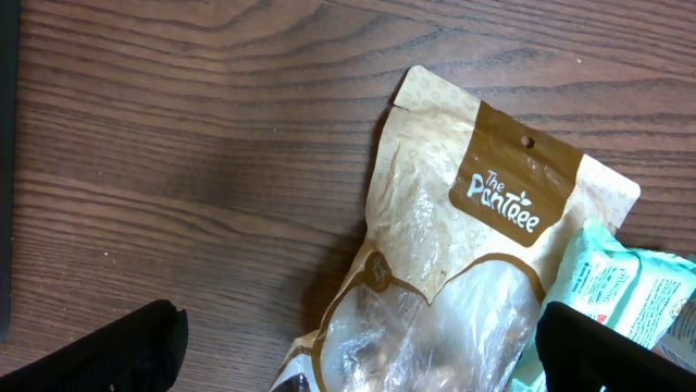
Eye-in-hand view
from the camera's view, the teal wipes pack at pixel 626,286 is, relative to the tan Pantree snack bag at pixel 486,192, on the right.
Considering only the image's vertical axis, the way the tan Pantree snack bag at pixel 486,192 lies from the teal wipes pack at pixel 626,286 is up.
